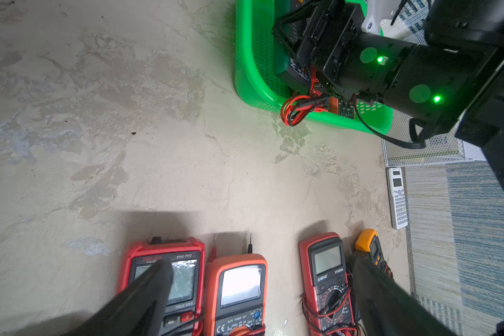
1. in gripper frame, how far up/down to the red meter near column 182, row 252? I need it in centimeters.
For the arm to point straight at the red meter near column 182, row 252, its up/down shift in the gripper's frame is 9 centimetres down.
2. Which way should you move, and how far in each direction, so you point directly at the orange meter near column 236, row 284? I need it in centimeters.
I'd say 3 centimetres to the left and 15 centimetres down.
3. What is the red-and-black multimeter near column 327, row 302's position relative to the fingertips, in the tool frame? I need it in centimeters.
Roughly 11 centimetres to the right, 27 centimetres down and 13 centimetres forward.
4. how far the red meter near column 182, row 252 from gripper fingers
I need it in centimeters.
I estimate 15 centimetres.
